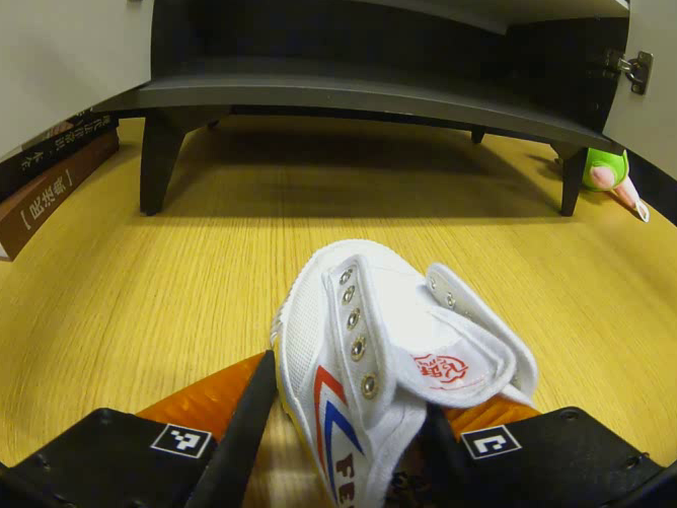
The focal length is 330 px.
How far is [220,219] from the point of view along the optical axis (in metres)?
0.300

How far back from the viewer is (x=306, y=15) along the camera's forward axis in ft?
1.192

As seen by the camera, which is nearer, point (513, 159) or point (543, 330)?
point (543, 330)

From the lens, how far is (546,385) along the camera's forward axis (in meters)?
0.182

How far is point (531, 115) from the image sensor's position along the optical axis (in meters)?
0.265

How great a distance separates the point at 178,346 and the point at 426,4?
601 millimetres

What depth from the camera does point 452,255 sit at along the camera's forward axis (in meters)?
0.289

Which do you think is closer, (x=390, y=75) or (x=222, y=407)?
(x=222, y=407)

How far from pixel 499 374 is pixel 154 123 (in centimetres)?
32.6

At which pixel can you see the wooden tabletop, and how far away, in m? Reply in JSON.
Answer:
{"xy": [107, 297], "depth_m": 0.206}

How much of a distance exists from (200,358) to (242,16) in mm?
510

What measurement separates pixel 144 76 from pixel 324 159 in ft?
0.887

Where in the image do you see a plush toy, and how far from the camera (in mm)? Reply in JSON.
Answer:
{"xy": [609, 175], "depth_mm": 388}

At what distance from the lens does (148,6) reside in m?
0.149

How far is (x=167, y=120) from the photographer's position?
0.244 m

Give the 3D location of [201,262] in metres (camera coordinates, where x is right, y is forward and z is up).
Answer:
(-0.114, 0.254, -0.010)

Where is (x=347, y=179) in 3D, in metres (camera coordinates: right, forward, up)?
(0.010, 0.384, 0.102)

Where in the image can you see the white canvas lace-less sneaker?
(381, 378)

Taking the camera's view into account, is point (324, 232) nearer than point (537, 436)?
No

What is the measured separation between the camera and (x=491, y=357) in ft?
0.396
